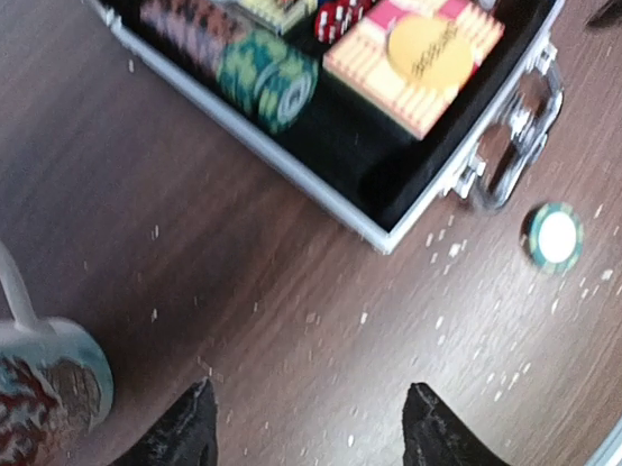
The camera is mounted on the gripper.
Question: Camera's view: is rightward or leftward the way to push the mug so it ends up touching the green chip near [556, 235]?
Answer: rightward

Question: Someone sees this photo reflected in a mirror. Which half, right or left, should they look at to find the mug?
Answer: right

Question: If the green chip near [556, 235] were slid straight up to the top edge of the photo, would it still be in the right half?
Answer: yes

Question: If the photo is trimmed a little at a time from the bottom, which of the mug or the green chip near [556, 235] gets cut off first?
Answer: the mug

